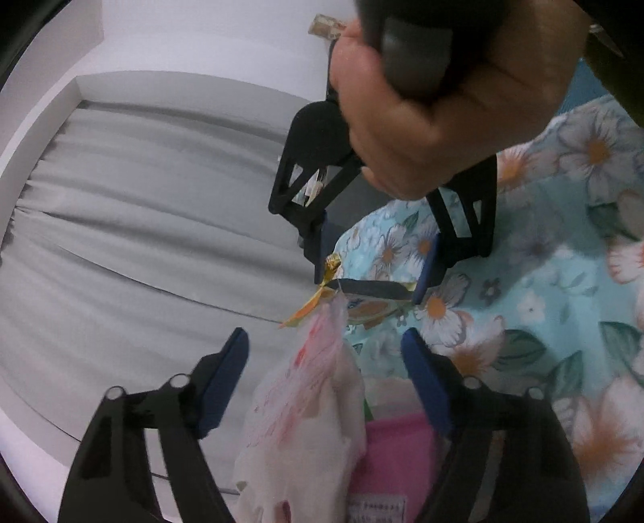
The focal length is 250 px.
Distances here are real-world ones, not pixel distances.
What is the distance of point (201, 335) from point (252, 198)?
2.501 feet

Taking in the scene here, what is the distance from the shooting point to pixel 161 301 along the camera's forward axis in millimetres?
935

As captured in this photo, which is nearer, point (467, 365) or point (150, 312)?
point (467, 365)

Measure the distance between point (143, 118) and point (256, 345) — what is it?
5.180ft

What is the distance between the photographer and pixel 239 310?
3.439 feet

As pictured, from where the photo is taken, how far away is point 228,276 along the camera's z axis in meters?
1.053

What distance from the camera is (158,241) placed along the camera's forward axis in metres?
0.988

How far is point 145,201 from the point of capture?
1.036 m

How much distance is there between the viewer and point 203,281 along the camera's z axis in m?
1.018

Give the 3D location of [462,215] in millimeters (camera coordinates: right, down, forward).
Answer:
(123, -48, 192)

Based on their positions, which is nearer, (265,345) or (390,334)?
(390,334)

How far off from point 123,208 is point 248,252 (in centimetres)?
71.6

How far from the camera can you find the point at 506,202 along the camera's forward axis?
0.144m

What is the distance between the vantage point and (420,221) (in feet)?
0.851

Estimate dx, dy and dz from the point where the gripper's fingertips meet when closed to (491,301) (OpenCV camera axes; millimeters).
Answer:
(119, -13, 15)

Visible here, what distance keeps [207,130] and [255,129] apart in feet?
1.022

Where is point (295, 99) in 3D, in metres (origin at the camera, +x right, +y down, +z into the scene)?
(-0.150, -0.934, 1.134)

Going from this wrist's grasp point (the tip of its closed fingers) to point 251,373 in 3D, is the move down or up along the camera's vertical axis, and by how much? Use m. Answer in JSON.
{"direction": "down", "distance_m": 0.413}

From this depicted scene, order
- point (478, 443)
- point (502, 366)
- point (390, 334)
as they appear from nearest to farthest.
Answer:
point (478, 443), point (502, 366), point (390, 334)

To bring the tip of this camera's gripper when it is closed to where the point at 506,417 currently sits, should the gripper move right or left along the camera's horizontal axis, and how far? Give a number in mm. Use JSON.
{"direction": "right", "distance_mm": 60}

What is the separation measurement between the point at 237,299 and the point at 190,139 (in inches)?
40.42

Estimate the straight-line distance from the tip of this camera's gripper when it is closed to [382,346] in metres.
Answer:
0.157

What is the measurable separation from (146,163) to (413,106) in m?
1.563

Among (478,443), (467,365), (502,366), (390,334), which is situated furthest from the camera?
(390,334)

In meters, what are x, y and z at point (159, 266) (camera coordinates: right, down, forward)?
(-0.748, -0.015, 0.963)

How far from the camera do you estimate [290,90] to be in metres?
1.112

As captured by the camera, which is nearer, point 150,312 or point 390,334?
point 390,334
